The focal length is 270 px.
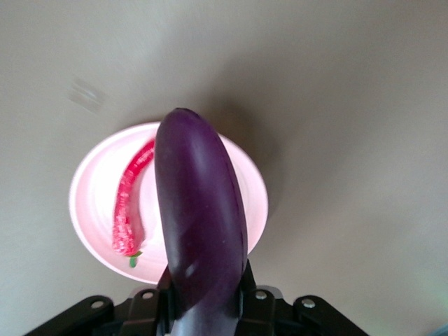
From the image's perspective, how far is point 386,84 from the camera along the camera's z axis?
0.264m

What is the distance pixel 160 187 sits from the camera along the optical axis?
11.7 cm

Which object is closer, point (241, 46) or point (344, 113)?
point (241, 46)

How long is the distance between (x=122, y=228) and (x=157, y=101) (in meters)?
0.134

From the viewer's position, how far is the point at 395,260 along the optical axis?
14.73 inches

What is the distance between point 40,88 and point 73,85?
2.9cm

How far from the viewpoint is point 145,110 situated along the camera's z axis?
25.3 cm

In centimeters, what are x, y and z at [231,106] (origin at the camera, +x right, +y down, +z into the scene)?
(0.5, -6.1, 25.9)

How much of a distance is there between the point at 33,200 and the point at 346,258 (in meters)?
0.384

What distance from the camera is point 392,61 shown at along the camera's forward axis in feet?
0.835

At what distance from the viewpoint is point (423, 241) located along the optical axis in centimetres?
36.3

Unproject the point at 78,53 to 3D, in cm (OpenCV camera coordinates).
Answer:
(-12.5, -10.0, 22.8)

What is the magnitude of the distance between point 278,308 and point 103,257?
9.40 inches

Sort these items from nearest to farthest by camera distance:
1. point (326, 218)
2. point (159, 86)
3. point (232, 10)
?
point (232, 10)
point (159, 86)
point (326, 218)

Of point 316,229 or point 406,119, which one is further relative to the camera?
point 316,229

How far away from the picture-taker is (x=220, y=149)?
118 mm

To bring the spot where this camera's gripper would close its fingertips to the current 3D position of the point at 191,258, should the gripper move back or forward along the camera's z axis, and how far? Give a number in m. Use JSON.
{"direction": "back", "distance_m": 0.051}

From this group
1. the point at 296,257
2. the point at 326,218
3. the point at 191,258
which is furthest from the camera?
the point at 296,257

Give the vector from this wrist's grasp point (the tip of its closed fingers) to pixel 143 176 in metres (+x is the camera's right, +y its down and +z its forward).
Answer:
(-0.073, -0.057, 0.109)

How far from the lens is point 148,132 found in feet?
0.793

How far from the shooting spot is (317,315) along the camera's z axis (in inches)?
3.99

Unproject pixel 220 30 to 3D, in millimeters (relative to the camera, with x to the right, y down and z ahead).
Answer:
(-5, -120, 230)

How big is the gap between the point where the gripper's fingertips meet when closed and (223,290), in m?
0.049

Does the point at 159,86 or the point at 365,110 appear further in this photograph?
the point at 365,110

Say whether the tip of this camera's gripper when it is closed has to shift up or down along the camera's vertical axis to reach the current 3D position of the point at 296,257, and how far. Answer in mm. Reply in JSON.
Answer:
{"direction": "down", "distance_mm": 52}

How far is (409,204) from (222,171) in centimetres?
31.8

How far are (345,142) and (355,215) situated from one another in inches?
4.04
